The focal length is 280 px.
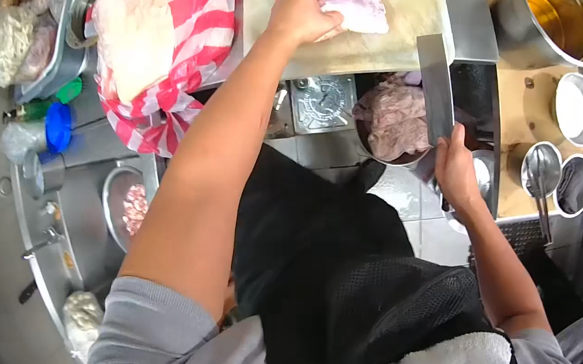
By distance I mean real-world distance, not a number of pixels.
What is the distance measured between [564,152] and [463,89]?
0.49m

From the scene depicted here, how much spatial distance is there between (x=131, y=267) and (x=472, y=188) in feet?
1.52

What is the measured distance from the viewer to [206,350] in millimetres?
179

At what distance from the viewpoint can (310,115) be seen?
1.01m

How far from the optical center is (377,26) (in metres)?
0.38

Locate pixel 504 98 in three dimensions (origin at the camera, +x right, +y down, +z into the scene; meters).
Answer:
(0.479, -0.193, 0.484)

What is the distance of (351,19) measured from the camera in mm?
380

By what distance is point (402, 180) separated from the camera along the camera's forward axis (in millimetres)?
1330

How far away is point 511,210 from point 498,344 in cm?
52.7

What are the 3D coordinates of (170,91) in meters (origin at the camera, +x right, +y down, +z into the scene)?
(-0.248, -0.180, 0.510)

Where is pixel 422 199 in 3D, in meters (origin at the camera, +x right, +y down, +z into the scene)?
(0.671, 0.091, 1.337)

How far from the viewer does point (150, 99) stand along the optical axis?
20.66 inches

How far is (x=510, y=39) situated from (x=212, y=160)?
58.6 cm

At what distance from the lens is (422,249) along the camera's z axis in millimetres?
1368

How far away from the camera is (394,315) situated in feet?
0.62

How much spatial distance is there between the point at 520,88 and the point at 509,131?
11.6 centimetres

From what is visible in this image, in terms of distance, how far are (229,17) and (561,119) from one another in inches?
29.66

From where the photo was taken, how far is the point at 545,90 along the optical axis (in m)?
0.44
